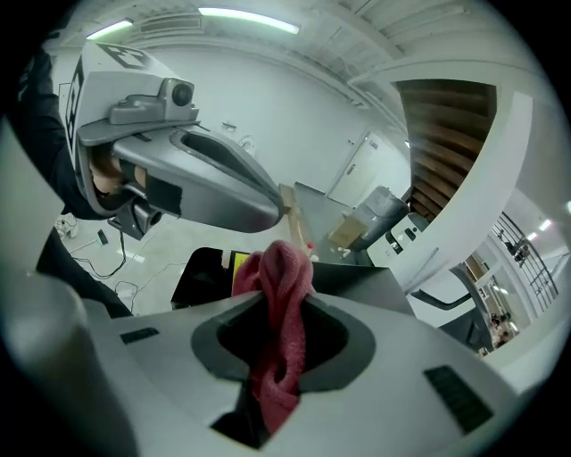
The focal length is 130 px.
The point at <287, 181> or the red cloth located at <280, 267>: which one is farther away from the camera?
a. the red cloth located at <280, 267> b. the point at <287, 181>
b
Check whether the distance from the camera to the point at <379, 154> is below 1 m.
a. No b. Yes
a
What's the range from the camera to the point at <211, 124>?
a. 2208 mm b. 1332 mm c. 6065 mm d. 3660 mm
a
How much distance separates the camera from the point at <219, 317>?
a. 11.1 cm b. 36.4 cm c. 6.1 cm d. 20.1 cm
c
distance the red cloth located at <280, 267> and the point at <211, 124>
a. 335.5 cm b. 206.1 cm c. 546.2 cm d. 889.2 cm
a
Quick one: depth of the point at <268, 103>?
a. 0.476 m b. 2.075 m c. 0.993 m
b
